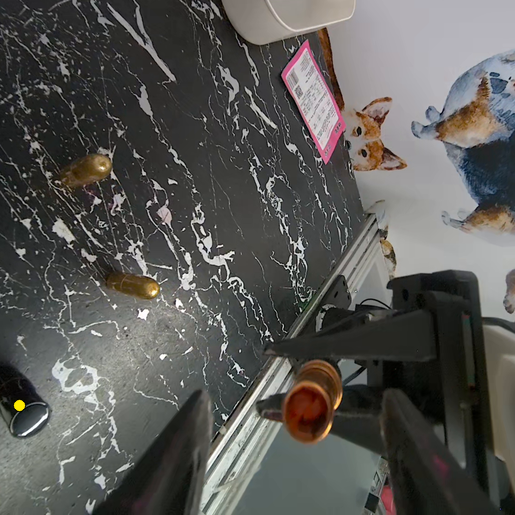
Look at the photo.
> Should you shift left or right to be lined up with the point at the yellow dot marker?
left
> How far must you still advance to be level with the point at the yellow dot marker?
~6.0 centimeters
